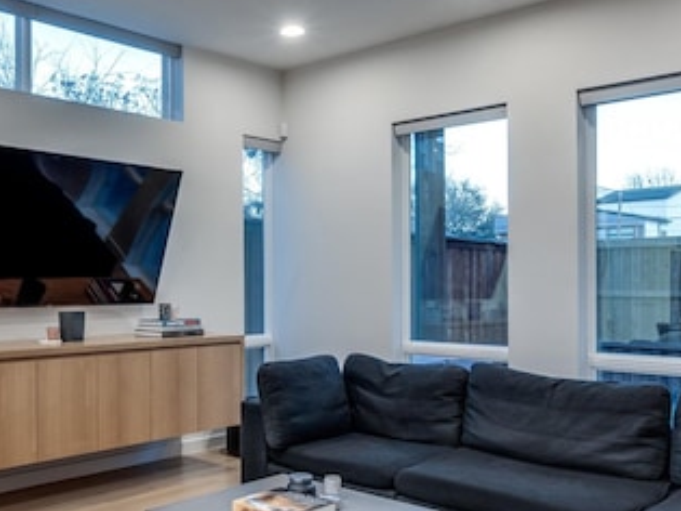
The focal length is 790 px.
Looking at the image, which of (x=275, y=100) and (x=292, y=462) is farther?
(x=275, y=100)

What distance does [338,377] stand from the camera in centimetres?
429

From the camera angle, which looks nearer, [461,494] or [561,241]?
[461,494]

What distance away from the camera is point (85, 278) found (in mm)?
4601

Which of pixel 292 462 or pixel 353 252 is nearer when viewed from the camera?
pixel 292 462

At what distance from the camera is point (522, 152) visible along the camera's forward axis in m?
4.83

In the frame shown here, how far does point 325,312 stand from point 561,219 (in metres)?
1.80

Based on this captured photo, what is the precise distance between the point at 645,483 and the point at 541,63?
249 cm

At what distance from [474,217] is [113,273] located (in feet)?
7.62

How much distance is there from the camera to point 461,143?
208 inches

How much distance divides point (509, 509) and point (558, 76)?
259 centimetres

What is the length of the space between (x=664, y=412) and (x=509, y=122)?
6.73 feet

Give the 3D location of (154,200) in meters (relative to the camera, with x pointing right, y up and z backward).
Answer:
(-1.19, 0.35, -4.92)

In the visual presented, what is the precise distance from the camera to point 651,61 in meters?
4.40

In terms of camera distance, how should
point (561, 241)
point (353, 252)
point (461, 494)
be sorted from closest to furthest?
point (461, 494), point (561, 241), point (353, 252)

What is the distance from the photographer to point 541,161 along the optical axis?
4759 mm

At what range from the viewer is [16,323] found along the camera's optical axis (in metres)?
4.31

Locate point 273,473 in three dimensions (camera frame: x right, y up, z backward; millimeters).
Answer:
(-345, -1102, -3928)

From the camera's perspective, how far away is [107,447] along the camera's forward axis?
13.7ft

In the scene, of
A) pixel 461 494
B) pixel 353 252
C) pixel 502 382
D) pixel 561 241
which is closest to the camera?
pixel 461 494

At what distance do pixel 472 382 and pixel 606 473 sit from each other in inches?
30.8

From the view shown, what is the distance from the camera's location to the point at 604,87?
4598 mm

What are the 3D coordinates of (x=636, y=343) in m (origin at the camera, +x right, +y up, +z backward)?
(1.60, -0.49, -4.54)
